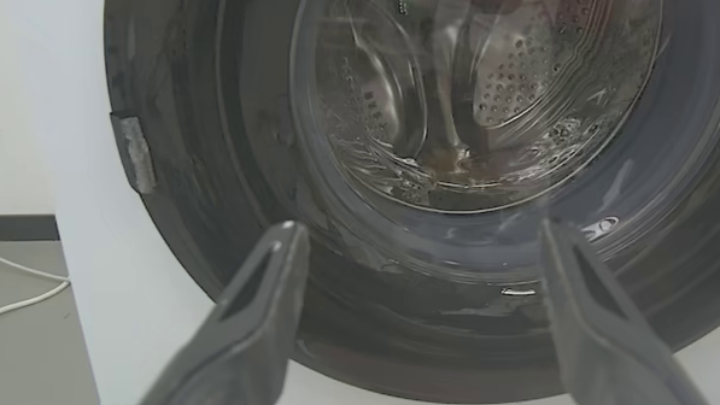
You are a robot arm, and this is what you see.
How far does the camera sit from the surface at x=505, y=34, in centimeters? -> 42.5cm
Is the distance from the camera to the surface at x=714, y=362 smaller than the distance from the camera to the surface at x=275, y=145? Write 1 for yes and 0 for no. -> 0
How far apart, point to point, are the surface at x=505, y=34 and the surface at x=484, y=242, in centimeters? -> 16.3cm
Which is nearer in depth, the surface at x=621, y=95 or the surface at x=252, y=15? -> the surface at x=252, y=15
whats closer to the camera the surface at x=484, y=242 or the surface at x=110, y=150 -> the surface at x=110, y=150
